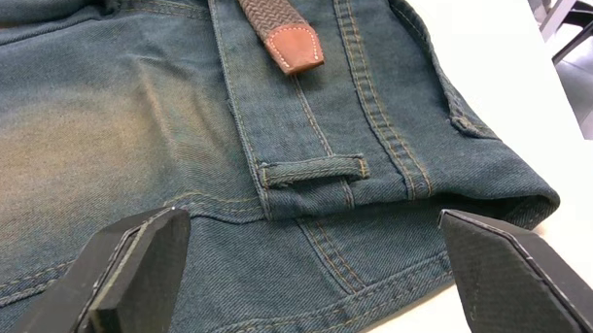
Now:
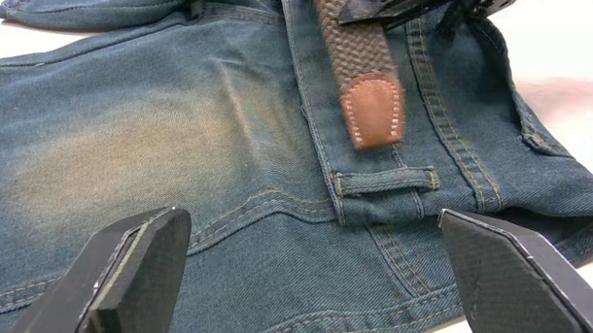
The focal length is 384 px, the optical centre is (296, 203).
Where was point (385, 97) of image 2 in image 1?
moved
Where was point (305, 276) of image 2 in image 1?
[228, 283]
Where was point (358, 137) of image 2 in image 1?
moved
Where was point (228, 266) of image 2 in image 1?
hidden
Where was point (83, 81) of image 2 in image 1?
out of view
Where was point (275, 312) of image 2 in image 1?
[194, 325]
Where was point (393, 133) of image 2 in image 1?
moved
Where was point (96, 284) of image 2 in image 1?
on the gripper
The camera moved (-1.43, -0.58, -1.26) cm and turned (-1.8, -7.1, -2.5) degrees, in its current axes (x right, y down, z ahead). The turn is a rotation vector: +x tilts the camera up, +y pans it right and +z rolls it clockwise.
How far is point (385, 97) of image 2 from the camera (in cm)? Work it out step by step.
Same point in image 1: it moved, so can't triangulate
Depth ≈ 19.0 cm
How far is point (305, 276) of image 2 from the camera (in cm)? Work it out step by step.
Same point in image 1: (228, 283)
Lens distortion: small
With the camera's turn undone = (228, 283) rotated by (1.8, 7.1, 2.5) degrees = (273, 267)
Shift in x = 273 - 305 = -32 px
Pixels from centre = 273 - 296 = -23 px
Depth = (focal length * move right - pixels from centre * move ahead) / shift = (384 * (-1.43) - (-23) * (-1.26)) / (-32) = (-549.12 - 28.98) / (-32) = -578.1 / (-32) = 18.1 cm
